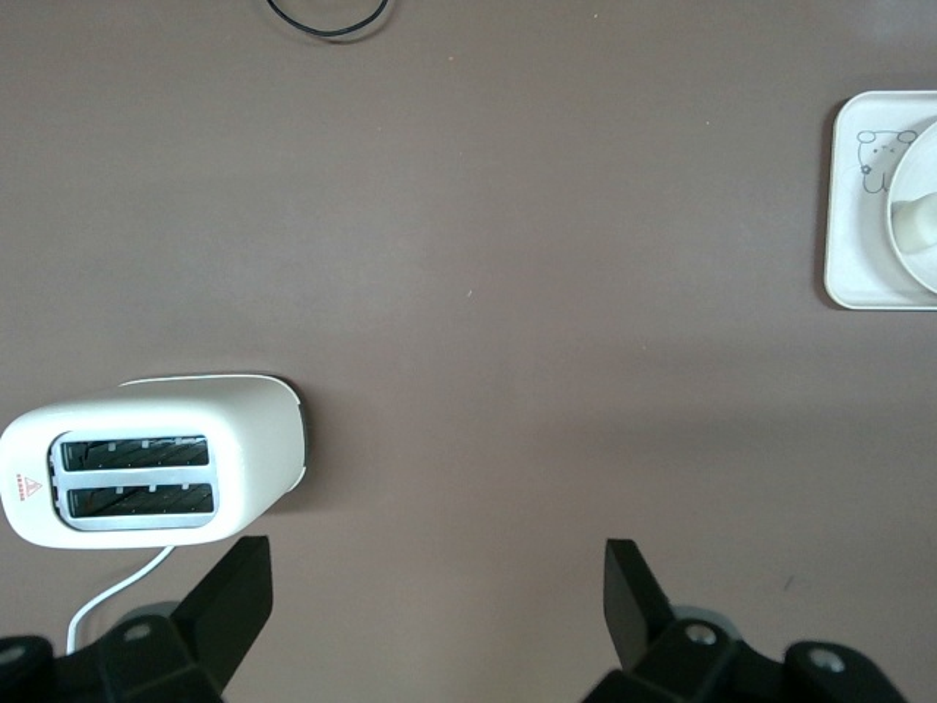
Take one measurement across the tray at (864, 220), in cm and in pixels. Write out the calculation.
Actual span ≈ 22.2 cm
Opposite edges: (880, 91), (880, 308)
Span in the image = 308 - 91 = 217 px
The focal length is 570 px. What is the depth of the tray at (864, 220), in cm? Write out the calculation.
Depth = focal length * actual span / span in the image = 570 * 22.2 / 217 = 58.3 cm
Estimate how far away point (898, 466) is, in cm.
61.8
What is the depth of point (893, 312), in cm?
60.4
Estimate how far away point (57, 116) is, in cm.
60.5
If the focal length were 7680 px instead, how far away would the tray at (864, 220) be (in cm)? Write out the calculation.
Depth = focal length * actual span / span in the image = 7680 * 22.2 / 217 = 785.7 cm
